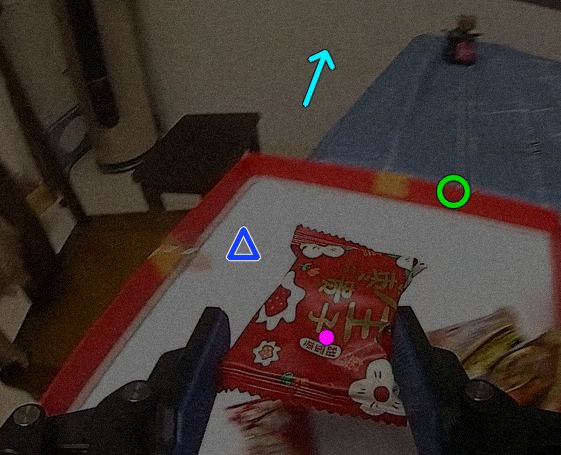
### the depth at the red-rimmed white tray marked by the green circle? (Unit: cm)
about 27.0 centimeters

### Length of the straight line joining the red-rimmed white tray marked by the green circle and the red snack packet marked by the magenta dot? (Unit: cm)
about 20.7 centimeters

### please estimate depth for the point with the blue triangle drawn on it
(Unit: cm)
about 28.4 centimeters

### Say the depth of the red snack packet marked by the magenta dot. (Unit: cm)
about 10.7 centimeters

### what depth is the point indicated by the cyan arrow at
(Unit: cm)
about 145.8 centimeters

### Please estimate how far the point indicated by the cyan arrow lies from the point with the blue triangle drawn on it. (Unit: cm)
about 139.0 centimeters

